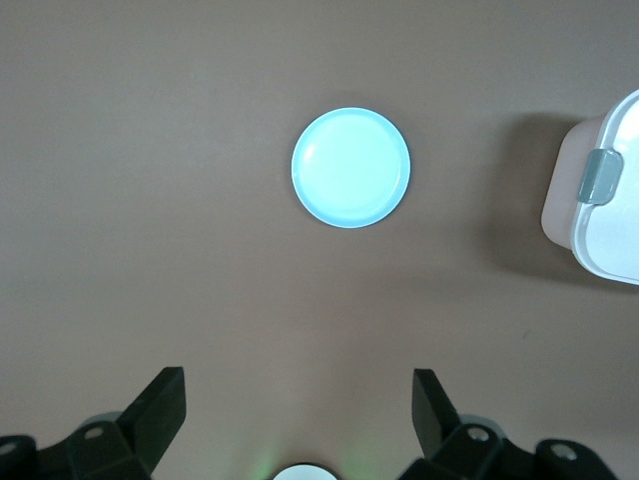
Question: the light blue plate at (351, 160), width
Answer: 18.5 cm

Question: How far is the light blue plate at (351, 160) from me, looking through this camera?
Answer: 61.3 cm

